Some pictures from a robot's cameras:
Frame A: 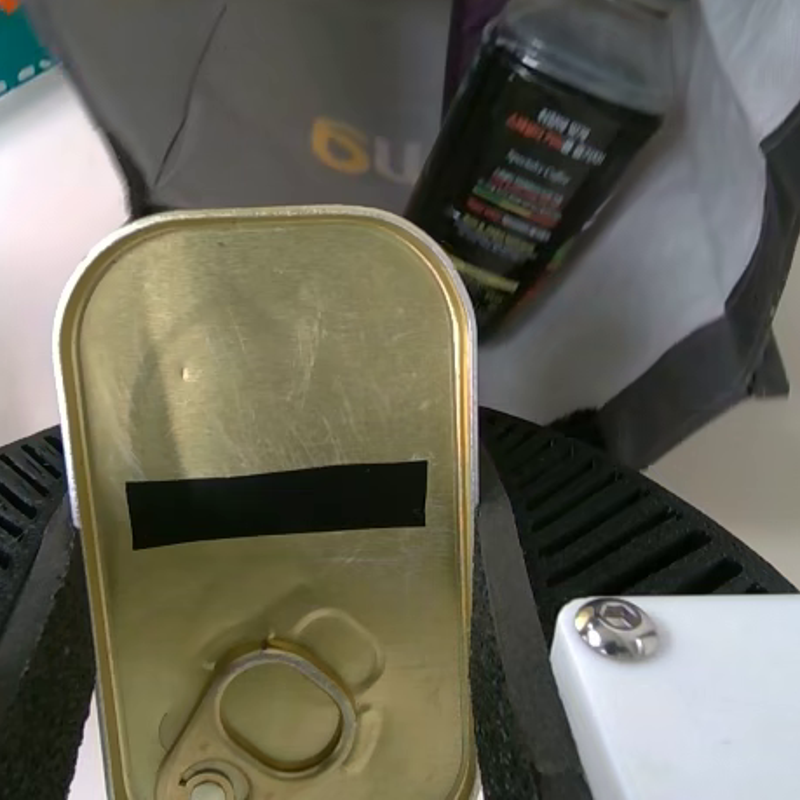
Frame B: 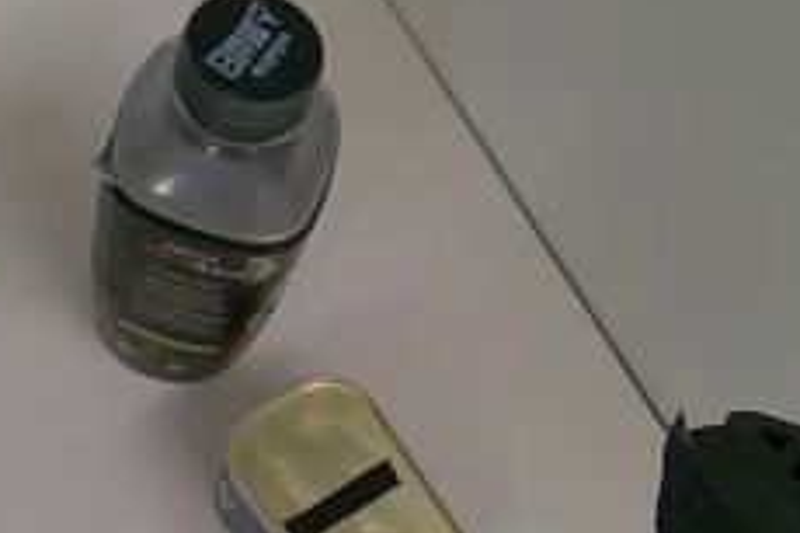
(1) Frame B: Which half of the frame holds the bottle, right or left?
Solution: Left
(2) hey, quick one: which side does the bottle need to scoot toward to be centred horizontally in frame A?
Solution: Left
